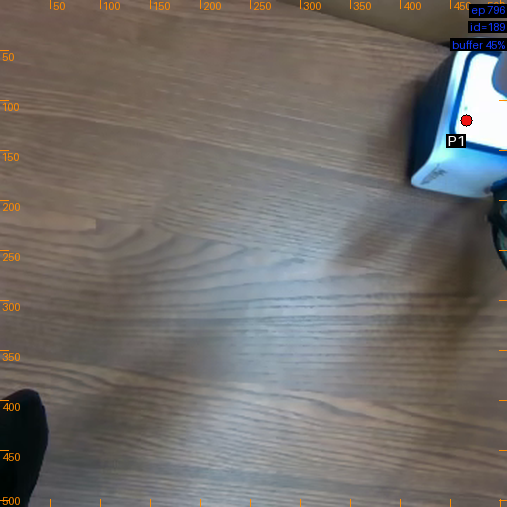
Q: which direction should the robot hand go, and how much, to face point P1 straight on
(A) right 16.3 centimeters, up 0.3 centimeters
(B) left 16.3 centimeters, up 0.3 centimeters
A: (A) right 16.3 centimeters, up 0.3 centimeters
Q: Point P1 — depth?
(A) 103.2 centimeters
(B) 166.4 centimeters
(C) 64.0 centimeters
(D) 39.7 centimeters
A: (D) 39.7 centimeters
